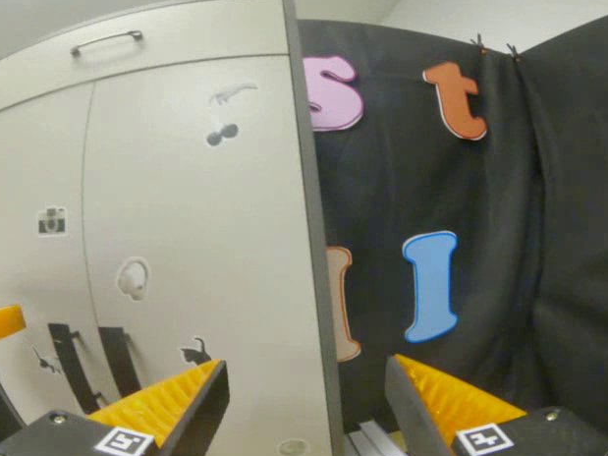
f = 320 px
Operator: What's the z-distance of the point at (99, 168) from the camera in inches?
Robot: It's 11.8 inches away.
Operator: What's the z-distance of the point at (154, 404) from the camera in inches?
Robot: It's 3.7 inches away.
Operator: What's the z-distance of the point at (71, 187) from the camera in inches?
Robot: It's 11.5 inches away.
Operator: What's the z-distance of the point at (521, 386) from the camera in inches?
Robot: It's 28.6 inches away.
Operator: What's the z-distance of the point at (468, 44) from the camera in inches?
Robot: It's 31.9 inches away.
